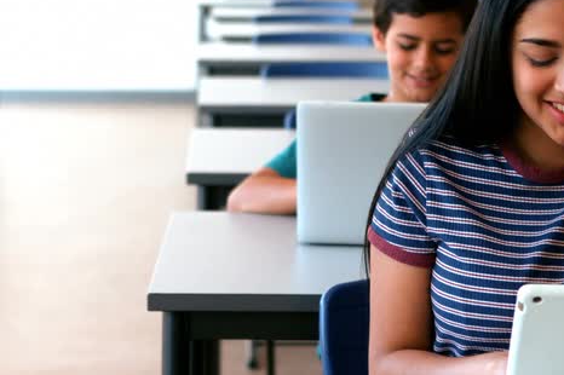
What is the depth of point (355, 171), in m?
2.08
